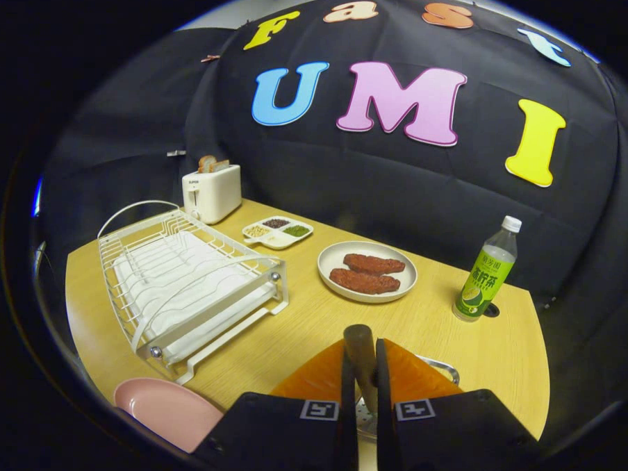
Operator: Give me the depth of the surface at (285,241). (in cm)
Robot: I'd estimate 52.6 centimetres.
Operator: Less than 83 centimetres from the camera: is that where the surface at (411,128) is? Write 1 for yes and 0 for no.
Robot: 1
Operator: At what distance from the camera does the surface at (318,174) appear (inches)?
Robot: It's 27.3 inches away.
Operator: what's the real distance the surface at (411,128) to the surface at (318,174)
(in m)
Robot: The distance is about 0.320 metres.
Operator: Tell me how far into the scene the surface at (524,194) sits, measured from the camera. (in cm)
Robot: Depth: 41.3 centimetres.
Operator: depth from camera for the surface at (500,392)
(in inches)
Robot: Roughly 5.7 inches from the viewpoint.
